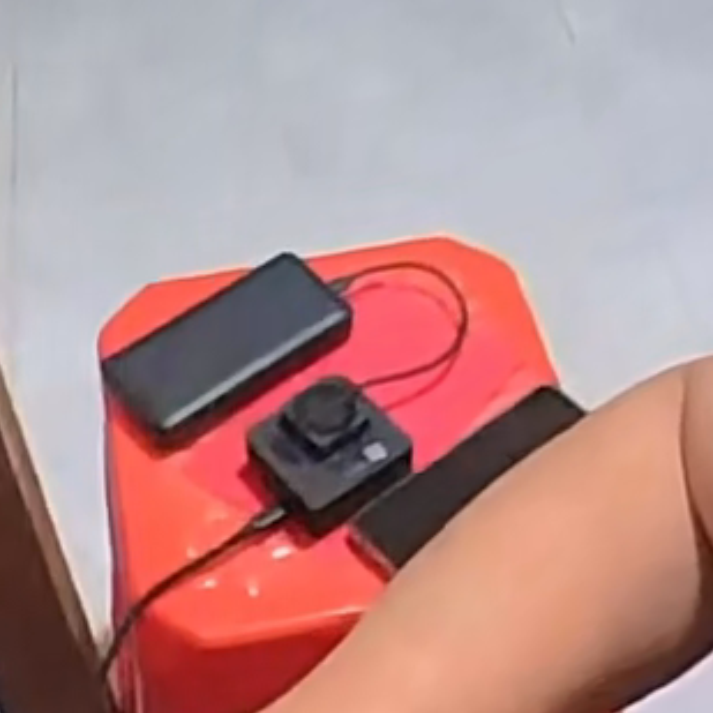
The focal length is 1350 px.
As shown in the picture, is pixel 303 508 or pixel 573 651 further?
pixel 303 508

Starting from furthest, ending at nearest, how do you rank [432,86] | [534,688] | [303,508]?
[432,86]
[303,508]
[534,688]

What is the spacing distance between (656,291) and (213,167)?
663mm

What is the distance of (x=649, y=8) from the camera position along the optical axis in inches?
77.04

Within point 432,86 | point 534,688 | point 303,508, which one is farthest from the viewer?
point 432,86

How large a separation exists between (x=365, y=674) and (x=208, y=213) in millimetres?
1498

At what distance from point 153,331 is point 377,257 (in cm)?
16.5

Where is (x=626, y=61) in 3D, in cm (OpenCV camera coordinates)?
(37.4, -41.3, 193.5)

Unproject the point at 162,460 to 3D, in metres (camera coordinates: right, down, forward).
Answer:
(-0.120, 0.064, 0.828)

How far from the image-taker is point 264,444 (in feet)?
2.67

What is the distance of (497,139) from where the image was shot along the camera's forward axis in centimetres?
189.2

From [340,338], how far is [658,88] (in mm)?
1203

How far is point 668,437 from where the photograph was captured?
0.42m

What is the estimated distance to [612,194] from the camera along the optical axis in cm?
194.3

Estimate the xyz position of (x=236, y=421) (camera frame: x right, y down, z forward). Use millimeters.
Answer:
(-76, 40, 846)

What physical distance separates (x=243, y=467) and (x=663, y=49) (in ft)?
4.38

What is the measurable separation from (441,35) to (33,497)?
1.21 m

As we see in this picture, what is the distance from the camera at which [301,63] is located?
183.0cm

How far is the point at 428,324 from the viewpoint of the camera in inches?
35.29

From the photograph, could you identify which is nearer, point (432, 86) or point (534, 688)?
point (534, 688)

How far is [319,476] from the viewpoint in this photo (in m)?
0.80

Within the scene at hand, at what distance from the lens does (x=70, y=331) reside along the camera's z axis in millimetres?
1834
